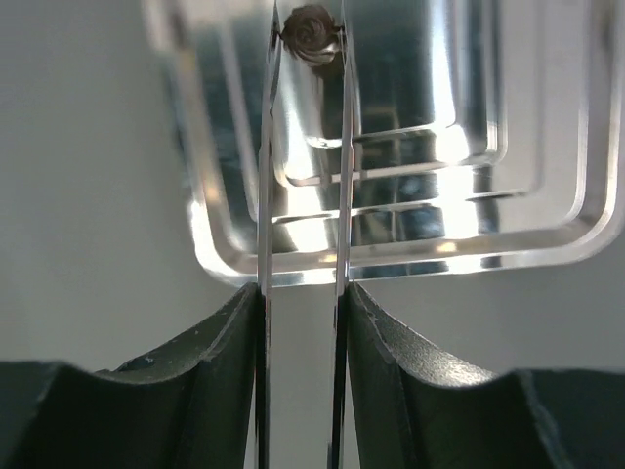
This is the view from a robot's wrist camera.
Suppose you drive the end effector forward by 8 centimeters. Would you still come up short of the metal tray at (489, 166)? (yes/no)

yes

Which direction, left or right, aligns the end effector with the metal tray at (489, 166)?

Relative to the gripper, the metal tray at (489, 166) is on the right.

